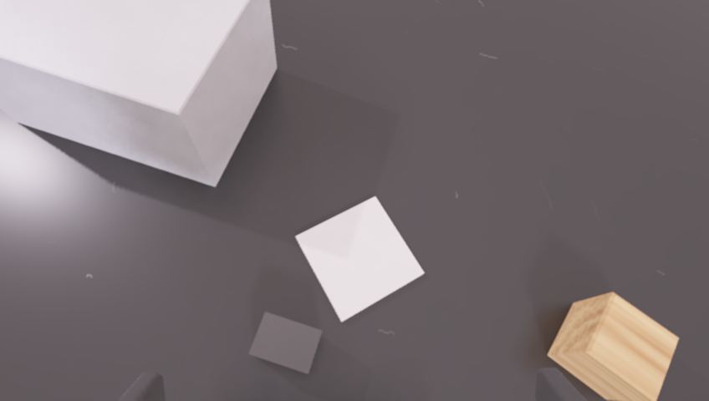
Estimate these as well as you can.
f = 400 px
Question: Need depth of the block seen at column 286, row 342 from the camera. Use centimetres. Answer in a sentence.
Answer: The camera is separated from the block seen at column 286, row 342 by 18.7 centimetres.

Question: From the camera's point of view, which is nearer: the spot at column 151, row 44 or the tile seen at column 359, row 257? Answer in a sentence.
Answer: From the camera's viewpoint, the closer of the spot at column 151, row 44 and the tile seen at column 359, row 257 is the spot at column 151, row 44.

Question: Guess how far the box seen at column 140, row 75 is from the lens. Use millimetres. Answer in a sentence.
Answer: The estimated depth of the box seen at column 140, row 75 from the camera is 179 millimetres.

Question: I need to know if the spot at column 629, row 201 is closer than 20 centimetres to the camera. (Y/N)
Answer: N

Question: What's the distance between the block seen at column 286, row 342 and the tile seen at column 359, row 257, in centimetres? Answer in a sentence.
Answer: The 3D distance between the block seen at column 286, row 342 and the tile seen at column 359, row 257 comes to 6.4 centimetres.

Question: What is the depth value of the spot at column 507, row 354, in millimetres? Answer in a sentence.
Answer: The spot at column 507, row 354 sits 218 millimetres from the camera.

